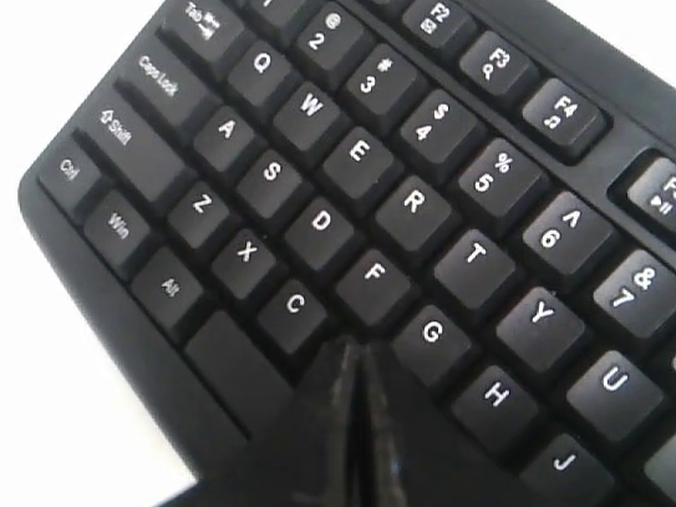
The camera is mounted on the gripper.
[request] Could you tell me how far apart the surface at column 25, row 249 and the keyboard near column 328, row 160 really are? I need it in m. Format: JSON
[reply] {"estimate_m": 0.112}
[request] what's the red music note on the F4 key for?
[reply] The note on F4 is white, not red, and it likely opens a music or media player.
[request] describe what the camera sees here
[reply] A black computer keyboard with white lettering sits at an angle on a bright white surface, with a dark, blurry gripper poking in from the bottom edge.
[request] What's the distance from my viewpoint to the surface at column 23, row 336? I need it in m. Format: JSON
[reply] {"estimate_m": 0.197}
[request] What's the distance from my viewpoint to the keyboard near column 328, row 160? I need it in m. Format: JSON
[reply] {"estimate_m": 0.153}
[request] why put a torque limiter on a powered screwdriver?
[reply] It stops driving at a set torque so screws don't get stripped or overtightened.
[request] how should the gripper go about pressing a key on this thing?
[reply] Close the fingers, come straight down over the middle of one key, and push lightly so the neighbours aren't hit.
